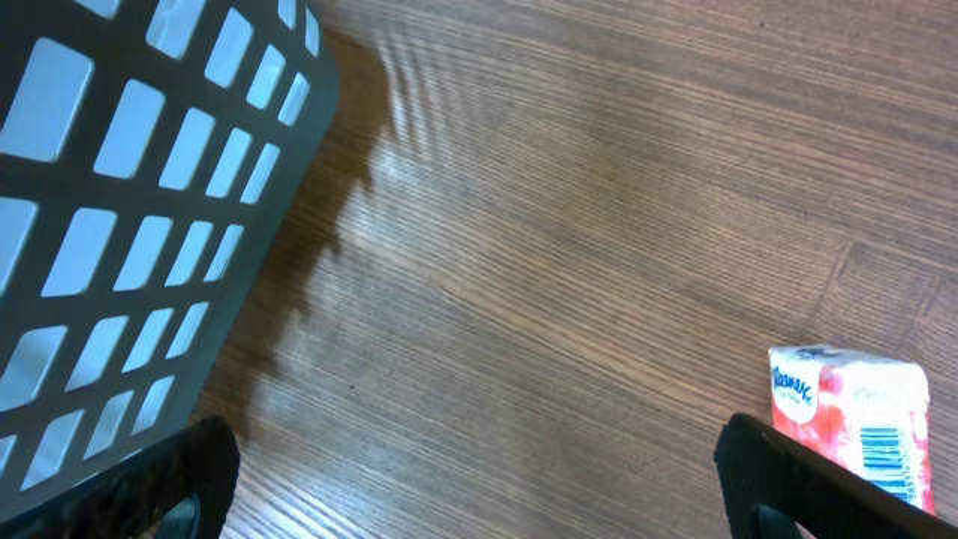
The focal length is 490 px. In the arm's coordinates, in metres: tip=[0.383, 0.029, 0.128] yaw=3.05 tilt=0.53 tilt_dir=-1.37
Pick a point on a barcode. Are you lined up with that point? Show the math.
Barcode: pixel (883, 448)
Where the gripper would land: (526, 357)
Error right in the image ≈ 0.122 m
Error up in the image ≈ -0.021 m
Image right, in the arm's axes = (cos(yaw), sin(yaw)) = (cos(3.05), sin(3.05)) = (-0.996, 0.091)
Image up, in the arm's axes = (-sin(yaw), cos(yaw)) = (-0.091, -0.996)
Move = error right × image right + error up × image up = 0.122 × (-0.996, 0.091) + (-0.021) × (-0.091, -0.996) = (-0.120, 0.032) m
New position = tip + move = (0.383, 0.029) + (-0.120, 0.032) = (0.263, 0.061) m
Distance to move = √((-0.120)² + 0.032²) = 0.124 m
Lined up (within 0.02 m)? 0.124 ≥ 0.02, so no
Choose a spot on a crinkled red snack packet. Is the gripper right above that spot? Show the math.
Crinkled red snack packet: pixel (849, 396)
Where the gripper would land: (526, 357)
Error right in the image ≈ 0.113 m
Error up in the image ≈ -0.004 m
Image right, in the arm's axes = (cos(yaw), sin(yaw)) = (cos(3.05), sin(3.05)) = (-0.996, 0.091)
Image up, in the arm's axes = (-sin(yaw), cos(yaw)) = (-0.091, -0.996)
Move = error right × image right + error up × image up = 0.113 × (-0.996, 0.091) + (-0.004) × (-0.091, -0.996) = (-0.112, 0.014) m
New position = tip + move = (0.383, 0.029) + (-0.112, 0.014) = (0.271, 0.043) m
Distance to move = √((-0.112)² + 0.014²) = 0.113 m
Lined up (within 0.02 m)? 0.113 ≥ 0.02, so no
